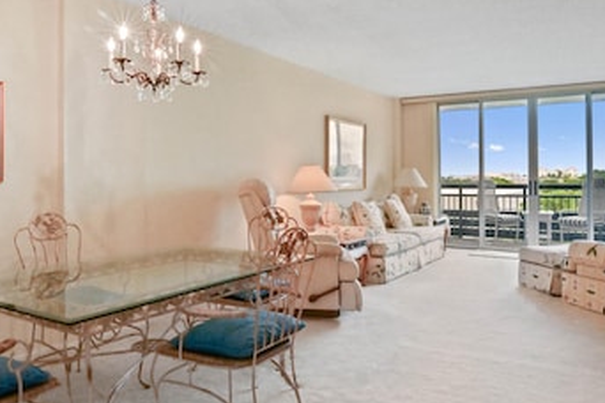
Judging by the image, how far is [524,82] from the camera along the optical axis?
7.12 metres

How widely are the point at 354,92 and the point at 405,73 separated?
1.08 metres

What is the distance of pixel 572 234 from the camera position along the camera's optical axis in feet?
25.1

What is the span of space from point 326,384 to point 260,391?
0.38m

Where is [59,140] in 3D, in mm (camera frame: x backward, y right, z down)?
(-3465, -1678, -426)

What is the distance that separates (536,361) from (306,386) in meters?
1.51

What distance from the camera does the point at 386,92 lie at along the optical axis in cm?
817

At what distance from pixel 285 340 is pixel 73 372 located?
1.64 meters

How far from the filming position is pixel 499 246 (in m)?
8.21

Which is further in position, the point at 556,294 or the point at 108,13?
the point at 556,294

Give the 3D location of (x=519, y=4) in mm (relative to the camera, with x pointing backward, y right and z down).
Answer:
(-3895, 1686, -1540)

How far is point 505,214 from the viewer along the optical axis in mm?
8198

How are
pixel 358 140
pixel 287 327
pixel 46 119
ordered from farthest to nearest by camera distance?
pixel 358 140, pixel 46 119, pixel 287 327

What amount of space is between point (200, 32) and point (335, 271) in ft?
8.10

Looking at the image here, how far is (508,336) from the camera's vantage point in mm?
3815

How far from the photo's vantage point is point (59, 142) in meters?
3.46

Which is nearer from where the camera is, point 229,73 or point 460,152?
point 229,73

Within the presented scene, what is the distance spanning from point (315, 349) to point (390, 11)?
269 cm

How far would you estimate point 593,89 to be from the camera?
23.7 ft

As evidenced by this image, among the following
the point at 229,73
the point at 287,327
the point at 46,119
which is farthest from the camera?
the point at 229,73

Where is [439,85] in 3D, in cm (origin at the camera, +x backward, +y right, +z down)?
(-746, 203, -173)

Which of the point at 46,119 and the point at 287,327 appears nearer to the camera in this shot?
the point at 287,327

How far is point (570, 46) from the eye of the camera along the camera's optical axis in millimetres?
5190
